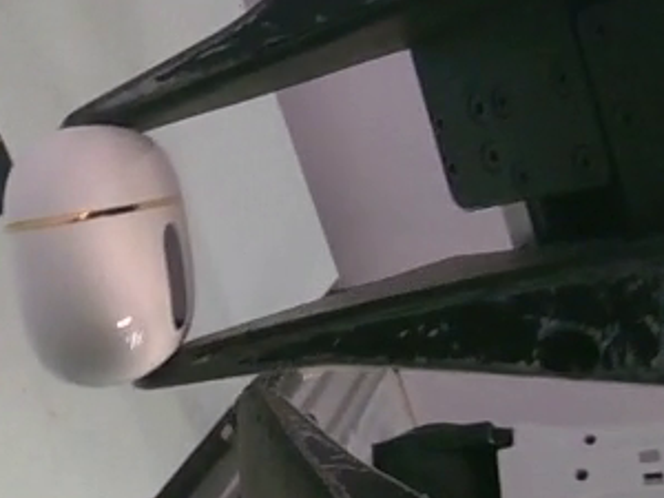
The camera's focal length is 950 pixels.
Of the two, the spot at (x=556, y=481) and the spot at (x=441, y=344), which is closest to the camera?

The spot at (x=441, y=344).

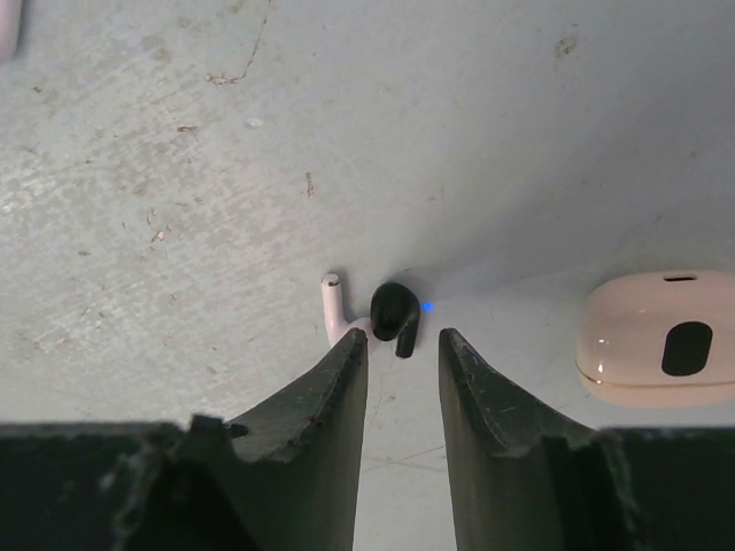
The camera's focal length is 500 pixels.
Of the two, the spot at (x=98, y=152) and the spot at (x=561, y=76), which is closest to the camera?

The spot at (x=561, y=76).

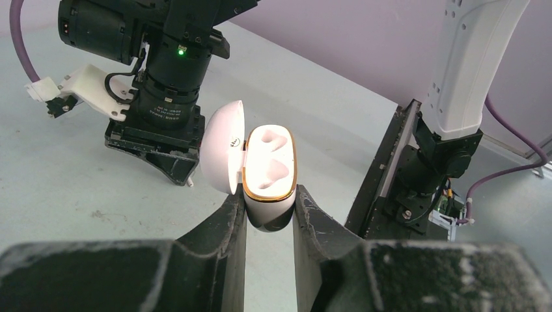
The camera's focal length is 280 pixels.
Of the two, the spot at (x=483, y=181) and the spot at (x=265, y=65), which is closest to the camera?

The spot at (x=483, y=181).

